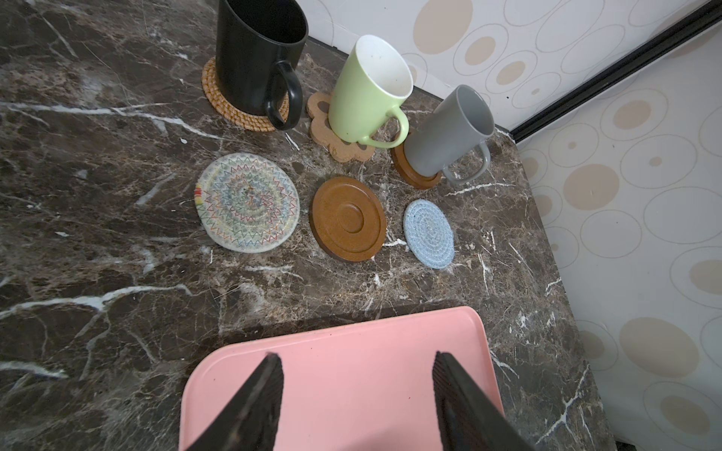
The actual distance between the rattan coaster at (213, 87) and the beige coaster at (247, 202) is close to 14 cm.
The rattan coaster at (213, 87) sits 29 cm from the camera.
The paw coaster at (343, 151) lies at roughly 36 cm from the camera.
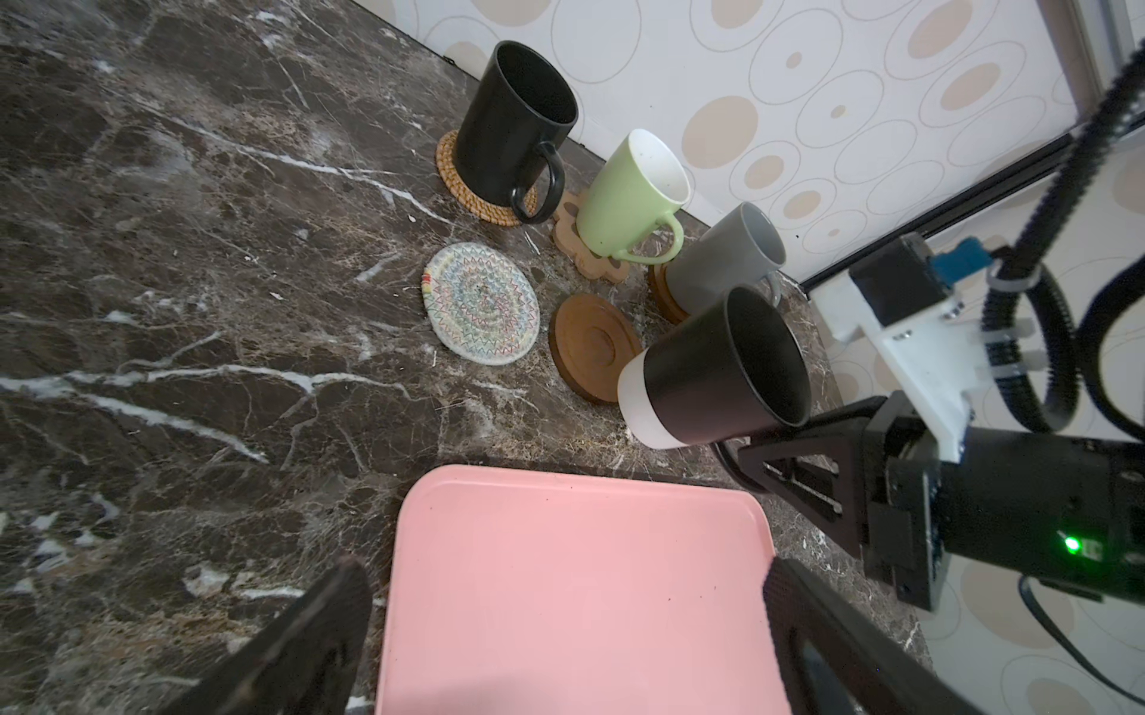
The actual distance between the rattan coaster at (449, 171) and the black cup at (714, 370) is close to 30 cm.
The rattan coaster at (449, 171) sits 37 cm from the camera.
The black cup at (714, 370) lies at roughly 23 cm from the camera.
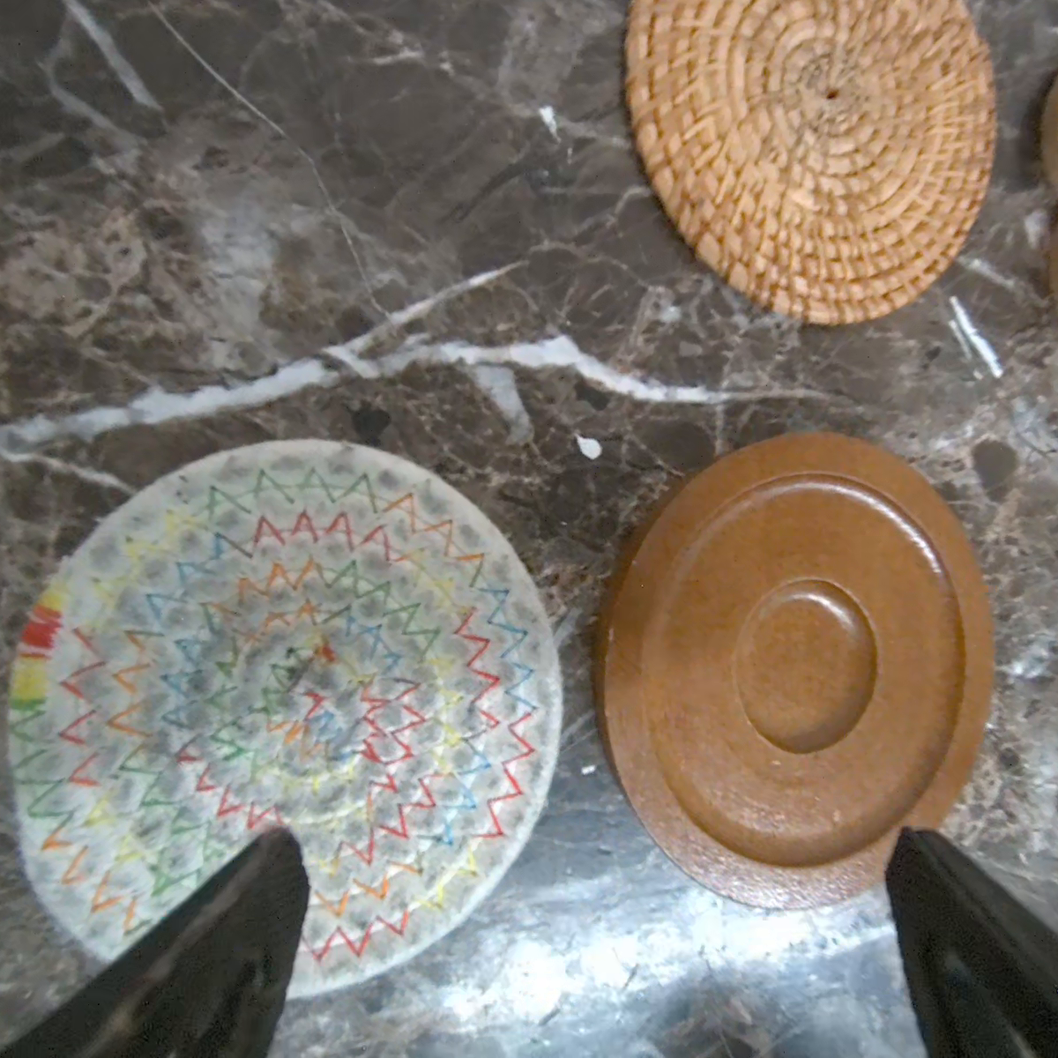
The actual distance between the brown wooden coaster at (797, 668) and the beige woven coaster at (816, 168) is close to 12 cm.
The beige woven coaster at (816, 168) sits 15 cm from the camera.
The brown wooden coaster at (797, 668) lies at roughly 15 cm from the camera.
